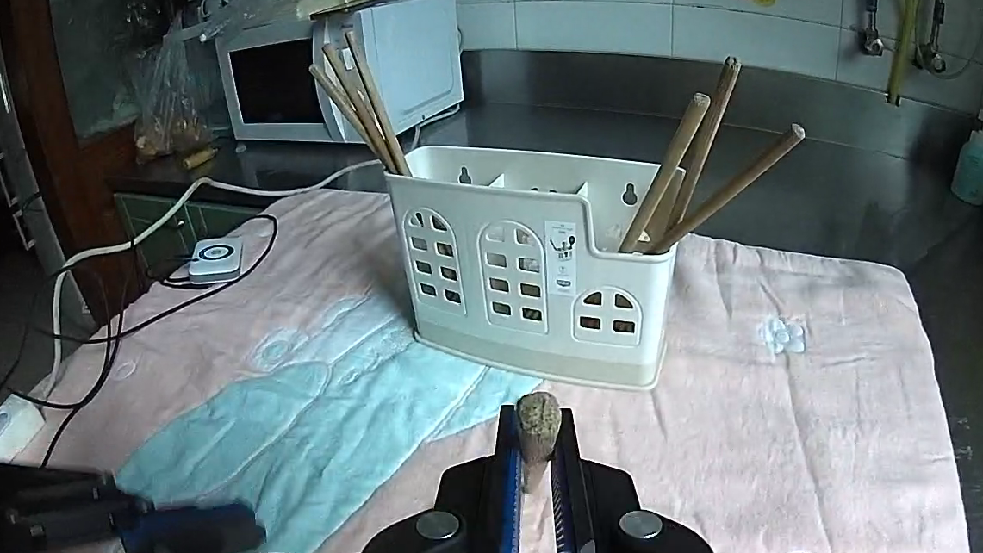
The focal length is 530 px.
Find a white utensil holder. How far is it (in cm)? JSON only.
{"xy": [518, 274], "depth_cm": 34.1}
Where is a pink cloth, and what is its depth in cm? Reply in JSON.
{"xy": [824, 452], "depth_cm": 29.8}
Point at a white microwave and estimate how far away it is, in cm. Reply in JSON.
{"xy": [407, 40], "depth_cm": 86.6}
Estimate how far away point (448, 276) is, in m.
0.369
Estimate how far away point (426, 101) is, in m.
0.967
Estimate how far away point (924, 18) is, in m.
0.675
